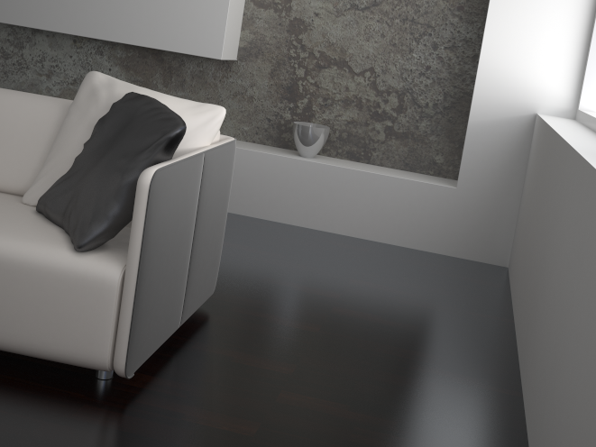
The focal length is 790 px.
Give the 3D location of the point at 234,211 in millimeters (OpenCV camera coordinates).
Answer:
(-365, -75, 4692)

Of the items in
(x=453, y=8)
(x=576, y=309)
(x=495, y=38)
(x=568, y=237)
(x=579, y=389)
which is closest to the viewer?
(x=579, y=389)

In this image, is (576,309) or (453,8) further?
(453,8)

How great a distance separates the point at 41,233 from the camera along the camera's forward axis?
2445 mm

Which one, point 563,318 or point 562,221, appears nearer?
point 563,318

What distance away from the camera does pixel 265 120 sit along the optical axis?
15.8ft

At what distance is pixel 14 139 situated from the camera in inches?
114

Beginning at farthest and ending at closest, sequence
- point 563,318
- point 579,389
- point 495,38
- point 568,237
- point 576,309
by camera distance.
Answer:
point 495,38
point 568,237
point 563,318
point 576,309
point 579,389

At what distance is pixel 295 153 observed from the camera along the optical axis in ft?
15.5

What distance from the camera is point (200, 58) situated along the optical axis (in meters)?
4.85

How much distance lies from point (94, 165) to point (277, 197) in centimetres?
216

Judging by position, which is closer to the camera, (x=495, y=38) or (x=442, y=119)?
(x=495, y=38)

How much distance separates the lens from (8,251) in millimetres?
2325

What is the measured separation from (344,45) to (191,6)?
0.92 m

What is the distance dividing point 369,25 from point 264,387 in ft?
8.77

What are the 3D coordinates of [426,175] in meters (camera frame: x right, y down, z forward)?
(0.76, -0.28, 4.65)

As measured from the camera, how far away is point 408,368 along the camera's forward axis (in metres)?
2.84

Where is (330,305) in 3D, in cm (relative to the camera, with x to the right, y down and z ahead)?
(14, 34, 337)

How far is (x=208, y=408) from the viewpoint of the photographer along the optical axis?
2365 mm

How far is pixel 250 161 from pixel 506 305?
1705 millimetres

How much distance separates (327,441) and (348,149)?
2693 mm

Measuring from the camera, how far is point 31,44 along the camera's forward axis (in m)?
5.09

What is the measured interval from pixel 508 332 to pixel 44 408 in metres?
1.91
